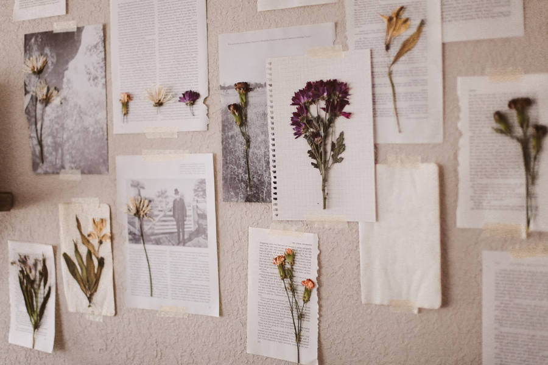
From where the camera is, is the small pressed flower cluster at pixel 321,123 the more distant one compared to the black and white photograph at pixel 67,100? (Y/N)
N.
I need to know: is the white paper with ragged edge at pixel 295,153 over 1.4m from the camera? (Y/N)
N.
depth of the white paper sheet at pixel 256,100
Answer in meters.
0.576
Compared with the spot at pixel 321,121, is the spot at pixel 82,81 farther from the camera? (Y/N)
Y.
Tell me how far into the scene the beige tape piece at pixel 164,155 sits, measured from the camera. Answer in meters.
0.617
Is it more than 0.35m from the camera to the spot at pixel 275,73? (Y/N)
Y.
